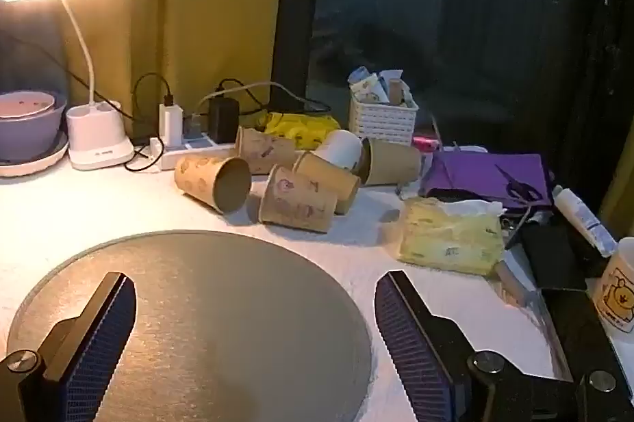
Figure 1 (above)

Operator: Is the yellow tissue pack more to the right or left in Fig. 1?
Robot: right
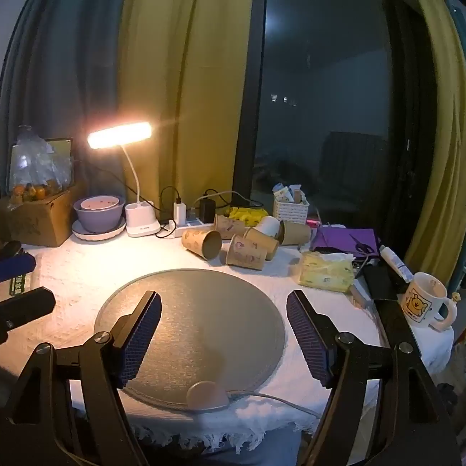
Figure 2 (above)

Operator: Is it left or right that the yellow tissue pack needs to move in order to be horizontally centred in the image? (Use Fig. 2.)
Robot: left
